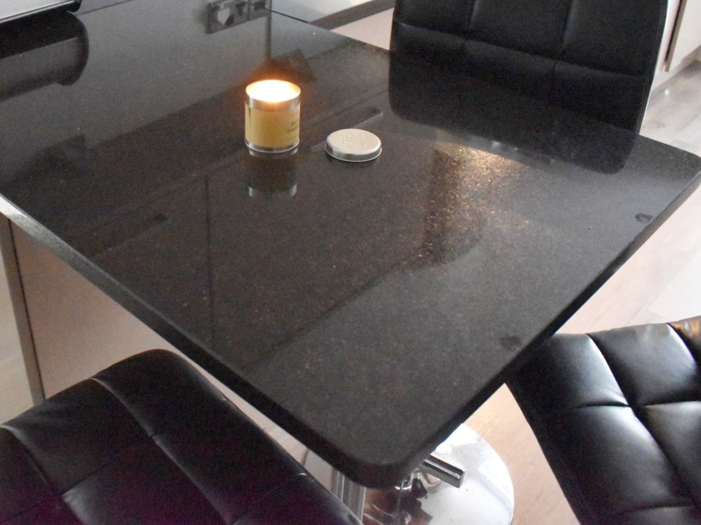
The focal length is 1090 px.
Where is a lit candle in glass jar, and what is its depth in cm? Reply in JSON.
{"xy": [272, 116], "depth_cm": 129.6}
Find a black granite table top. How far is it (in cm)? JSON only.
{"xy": [292, 228], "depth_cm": 120.5}
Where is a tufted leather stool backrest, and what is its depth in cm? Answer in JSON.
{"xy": [534, 22], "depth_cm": 153.3}
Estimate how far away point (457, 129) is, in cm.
139.2
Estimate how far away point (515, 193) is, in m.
1.260
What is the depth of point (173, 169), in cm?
130.1
